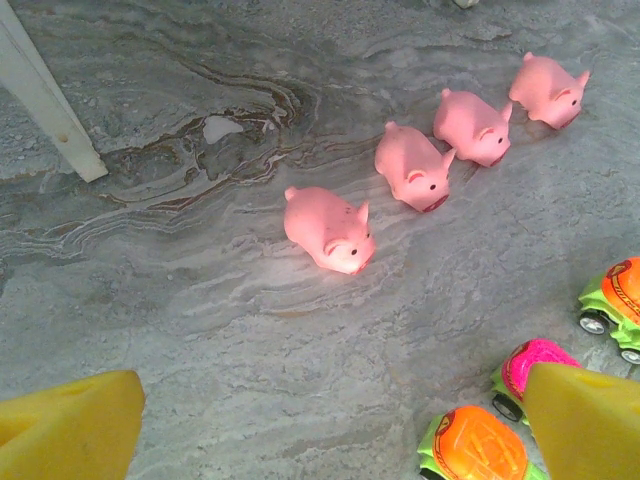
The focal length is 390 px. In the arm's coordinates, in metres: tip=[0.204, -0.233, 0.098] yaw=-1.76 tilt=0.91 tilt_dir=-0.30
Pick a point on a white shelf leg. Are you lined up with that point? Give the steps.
White shelf leg: pixel (45, 95)
Spot straight below the gripper: (302, 408)
Error right in the picture ≈ -0.108 m
Error up in the picture ≈ 0.107 m
Picture right, in the arm's axes = (cos(yaw), sin(yaw)) = (cos(-1.76), sin(-1.76)) = (-0.188, -0.982)
Picture up, in the arm's axes = (-sin(yaw), cos(yaw)) = (0.982, -0.188)
Move = error right * picture right + error up * picture up = -0.108 * (-0.188, -0.982) + 0.107 * (0.982, -0.188) = (0.125, 0.086) m
Goal = tip + move = (0.204, -0.233) + (0.125, 0.086) = (0.329, -0.147) m
Length of the move = sqrt(0.125^2 + 0.086^2) = 0.152 m
Lined up (within 0.02 m)? 0.152 >= 0.02, so no
